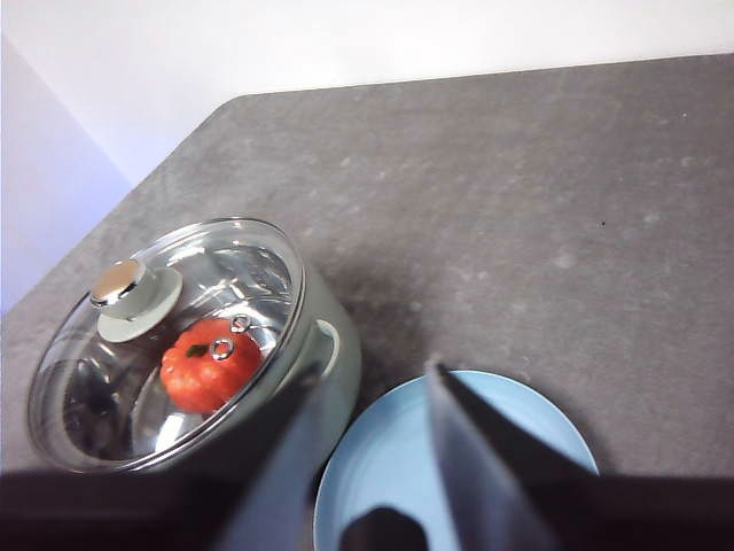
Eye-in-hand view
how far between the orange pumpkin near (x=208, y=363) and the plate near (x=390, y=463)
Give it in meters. ~0.165 meters
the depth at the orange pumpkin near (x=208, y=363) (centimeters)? Maybe 41.2 centimeters.
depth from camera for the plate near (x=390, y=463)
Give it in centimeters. The plate near (x=390, y=463) sits about 41.2 centimeters away.
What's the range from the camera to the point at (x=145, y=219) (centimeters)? It's about 84.4 centimeters away.
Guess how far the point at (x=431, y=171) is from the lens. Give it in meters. Depth: 0.648 meters.
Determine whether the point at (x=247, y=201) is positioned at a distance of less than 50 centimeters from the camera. No
